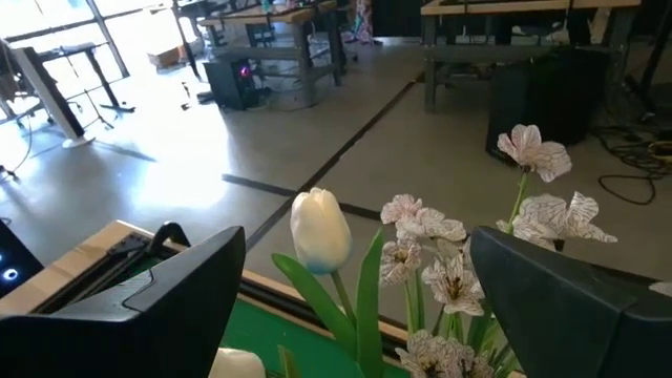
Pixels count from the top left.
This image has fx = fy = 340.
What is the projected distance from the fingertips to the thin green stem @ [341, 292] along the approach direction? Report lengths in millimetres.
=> 67 mm or so.
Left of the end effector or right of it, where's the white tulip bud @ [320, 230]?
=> Left, I think.
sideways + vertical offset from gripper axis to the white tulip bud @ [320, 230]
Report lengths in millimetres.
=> The gripper should go 18 mm left and 30 mm down.
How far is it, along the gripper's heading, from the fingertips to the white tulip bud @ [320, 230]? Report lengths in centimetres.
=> About 6.6 cm.
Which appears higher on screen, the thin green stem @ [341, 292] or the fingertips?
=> The fingertips are higher in the 2D image.
